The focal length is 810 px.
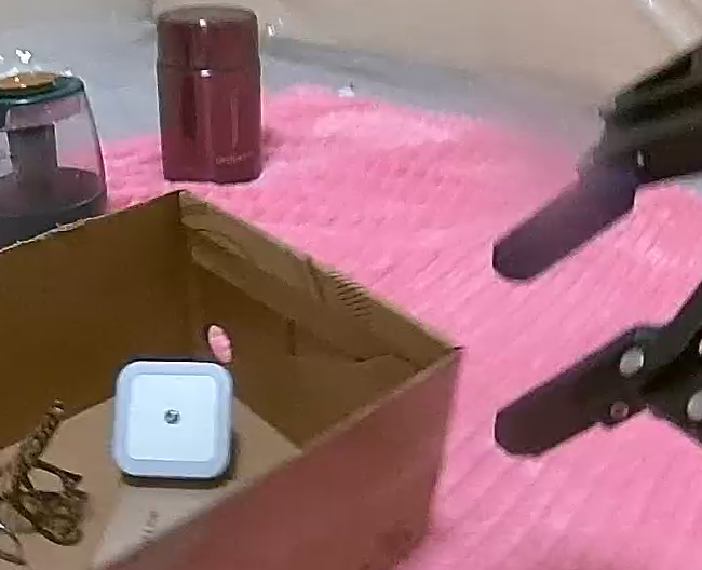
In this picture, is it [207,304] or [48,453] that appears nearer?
[48,453]

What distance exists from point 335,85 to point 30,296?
0.87m

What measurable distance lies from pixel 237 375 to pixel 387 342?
145mm

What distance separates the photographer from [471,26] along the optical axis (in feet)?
4.30

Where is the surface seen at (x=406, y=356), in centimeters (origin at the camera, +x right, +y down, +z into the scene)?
(2.6, 3.2, 37.1)

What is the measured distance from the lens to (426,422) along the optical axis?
1.139ft

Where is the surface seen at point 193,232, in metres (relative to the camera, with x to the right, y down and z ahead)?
(-0.090, -0.031, 0.464)

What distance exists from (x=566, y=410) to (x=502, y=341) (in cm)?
40.8

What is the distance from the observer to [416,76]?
1.34 meters

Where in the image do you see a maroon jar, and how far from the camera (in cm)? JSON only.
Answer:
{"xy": [211, 91], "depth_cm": 82.0}

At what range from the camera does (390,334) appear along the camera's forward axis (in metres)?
0.37

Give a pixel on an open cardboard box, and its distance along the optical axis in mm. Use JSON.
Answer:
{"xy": [272, 529], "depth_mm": 292}

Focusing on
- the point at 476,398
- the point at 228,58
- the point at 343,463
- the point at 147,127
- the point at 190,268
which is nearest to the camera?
the point at 343,463

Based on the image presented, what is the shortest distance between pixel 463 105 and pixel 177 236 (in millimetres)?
830

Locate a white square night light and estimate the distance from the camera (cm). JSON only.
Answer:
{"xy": [173, 421], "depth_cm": 42.4}

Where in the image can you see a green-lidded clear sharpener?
(38, 161)

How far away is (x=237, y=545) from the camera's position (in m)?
0.28

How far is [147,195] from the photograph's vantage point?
0.80 metres

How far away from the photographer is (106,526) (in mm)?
403

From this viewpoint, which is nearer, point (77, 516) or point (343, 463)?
point (343, 463)

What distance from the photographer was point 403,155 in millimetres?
943

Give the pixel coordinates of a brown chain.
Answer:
[17,491]
